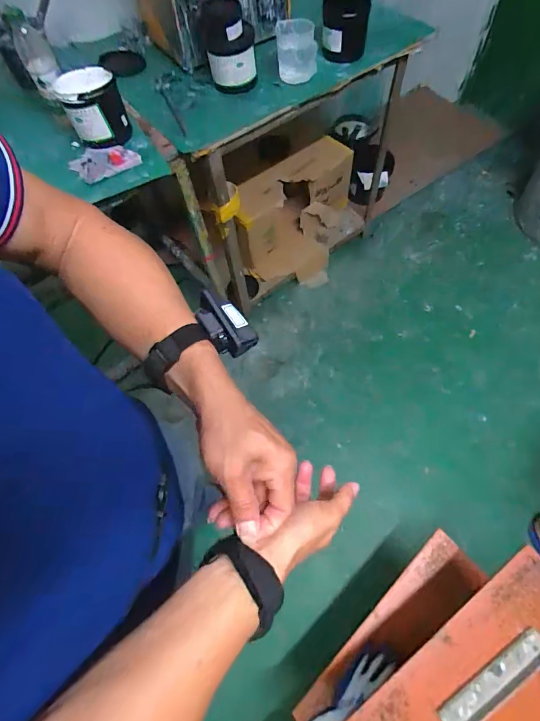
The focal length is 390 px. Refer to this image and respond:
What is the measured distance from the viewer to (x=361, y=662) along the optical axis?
85.0cm

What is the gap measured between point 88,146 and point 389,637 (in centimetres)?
124.3

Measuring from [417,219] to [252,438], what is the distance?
5.989ft

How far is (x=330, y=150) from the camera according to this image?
1.494 m

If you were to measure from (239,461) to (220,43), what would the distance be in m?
1.051

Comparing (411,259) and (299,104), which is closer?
(299,104)

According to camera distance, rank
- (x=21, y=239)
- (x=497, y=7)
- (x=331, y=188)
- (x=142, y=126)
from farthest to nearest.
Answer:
(x=497, y=7) → (x=331, y=188) → (x=142, y=126) → (x=21, y=239)

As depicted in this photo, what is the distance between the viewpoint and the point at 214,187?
3.186 feet

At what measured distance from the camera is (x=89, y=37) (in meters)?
1.046

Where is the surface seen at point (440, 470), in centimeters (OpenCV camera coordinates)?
(56.9, 35.2, 130.1)

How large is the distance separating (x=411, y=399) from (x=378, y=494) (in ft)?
1.213

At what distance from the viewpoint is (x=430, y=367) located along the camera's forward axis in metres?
1.494

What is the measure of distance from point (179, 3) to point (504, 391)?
1587 millimetres

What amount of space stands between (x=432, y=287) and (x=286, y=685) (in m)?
1.435

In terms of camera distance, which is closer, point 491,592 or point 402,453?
point 491,592

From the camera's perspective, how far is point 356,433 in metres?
1.382

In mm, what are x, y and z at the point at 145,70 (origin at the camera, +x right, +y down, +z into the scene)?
(-335, -790, 991)

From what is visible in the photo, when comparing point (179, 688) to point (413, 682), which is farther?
point (413, 682)

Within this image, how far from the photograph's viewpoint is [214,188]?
97.6 cm

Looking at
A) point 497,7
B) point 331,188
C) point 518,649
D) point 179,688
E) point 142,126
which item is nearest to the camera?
point 179,688

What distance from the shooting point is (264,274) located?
1601 mm

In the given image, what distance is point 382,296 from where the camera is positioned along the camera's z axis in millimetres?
1635

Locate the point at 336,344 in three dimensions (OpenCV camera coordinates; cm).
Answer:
(27.5, -7.8, 157.6)
